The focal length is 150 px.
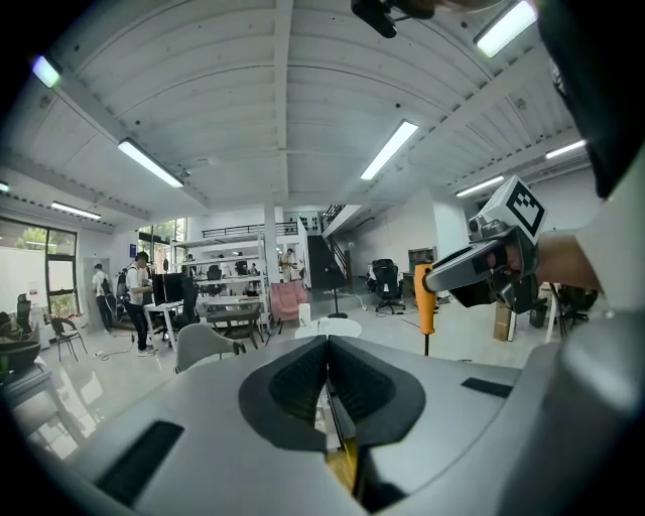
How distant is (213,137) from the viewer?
1.383m

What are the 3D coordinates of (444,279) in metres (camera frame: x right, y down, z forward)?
(0.134, 0.022, 0.145)

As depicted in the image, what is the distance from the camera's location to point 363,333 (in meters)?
2.276

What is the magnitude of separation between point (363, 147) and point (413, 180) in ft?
5.641

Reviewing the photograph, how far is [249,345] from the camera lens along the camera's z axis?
83.06 inches

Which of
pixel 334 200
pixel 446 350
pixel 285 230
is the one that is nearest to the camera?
pixel 446 350

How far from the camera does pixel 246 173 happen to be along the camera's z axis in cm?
235.1

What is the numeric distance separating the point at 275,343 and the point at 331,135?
3180 mm

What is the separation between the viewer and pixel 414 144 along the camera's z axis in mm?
1845

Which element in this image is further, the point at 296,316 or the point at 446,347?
the point at 296,316

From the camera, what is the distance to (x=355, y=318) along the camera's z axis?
2.908 m

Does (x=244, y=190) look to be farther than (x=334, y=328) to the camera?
Yes

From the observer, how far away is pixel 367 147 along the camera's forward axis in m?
1.998

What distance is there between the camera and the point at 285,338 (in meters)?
2.363

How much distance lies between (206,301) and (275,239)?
1973 millimetres

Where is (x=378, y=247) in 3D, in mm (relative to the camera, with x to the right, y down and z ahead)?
(1956, -462, 5405)

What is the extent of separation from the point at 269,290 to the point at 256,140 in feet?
9.047

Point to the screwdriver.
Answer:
(424,298)
